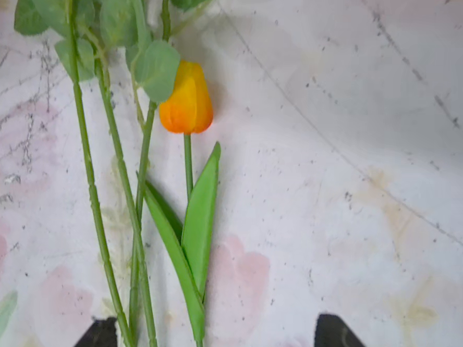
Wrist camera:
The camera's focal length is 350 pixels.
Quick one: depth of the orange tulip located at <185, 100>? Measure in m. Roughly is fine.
0.22 m.
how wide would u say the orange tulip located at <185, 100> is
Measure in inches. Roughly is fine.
1 in.
